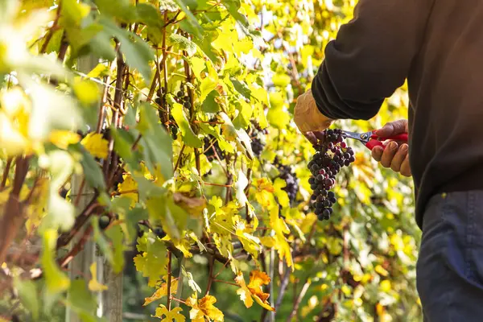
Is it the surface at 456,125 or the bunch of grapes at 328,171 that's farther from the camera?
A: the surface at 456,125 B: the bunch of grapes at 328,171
B
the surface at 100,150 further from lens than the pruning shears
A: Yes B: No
B
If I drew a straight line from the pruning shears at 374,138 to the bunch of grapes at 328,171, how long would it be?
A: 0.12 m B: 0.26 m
A
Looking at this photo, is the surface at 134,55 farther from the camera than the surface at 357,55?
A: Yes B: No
B
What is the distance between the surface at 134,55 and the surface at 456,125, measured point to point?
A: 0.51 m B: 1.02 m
A
